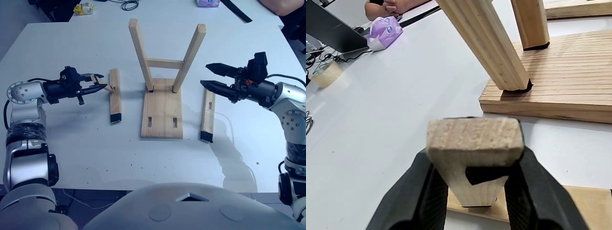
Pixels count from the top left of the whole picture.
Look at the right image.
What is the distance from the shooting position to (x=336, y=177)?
0.305 meters

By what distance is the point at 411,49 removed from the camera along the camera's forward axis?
1.885 feet

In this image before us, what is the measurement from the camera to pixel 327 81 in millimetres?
712

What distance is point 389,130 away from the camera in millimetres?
328

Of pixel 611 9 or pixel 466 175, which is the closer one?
pixel 466 175

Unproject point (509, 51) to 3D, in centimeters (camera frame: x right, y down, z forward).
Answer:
(5.0, -6.1, 17.2)

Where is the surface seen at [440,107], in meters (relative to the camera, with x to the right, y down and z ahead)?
(-0.031, -0.013, 0.304)

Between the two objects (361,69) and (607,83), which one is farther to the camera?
(361,69)

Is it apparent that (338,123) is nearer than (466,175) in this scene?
No

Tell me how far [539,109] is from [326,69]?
2.698ft

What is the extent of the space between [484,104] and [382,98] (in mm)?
293

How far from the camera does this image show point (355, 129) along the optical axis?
386 millimetres

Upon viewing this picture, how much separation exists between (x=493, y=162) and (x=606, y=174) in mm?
139

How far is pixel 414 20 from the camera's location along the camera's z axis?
2.554 ft

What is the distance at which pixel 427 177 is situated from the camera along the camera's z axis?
0.209 ft

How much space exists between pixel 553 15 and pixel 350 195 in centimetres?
46.1

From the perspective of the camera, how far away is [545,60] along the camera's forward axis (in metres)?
0.233

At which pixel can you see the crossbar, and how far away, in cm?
(473, 135), 5.7 cm
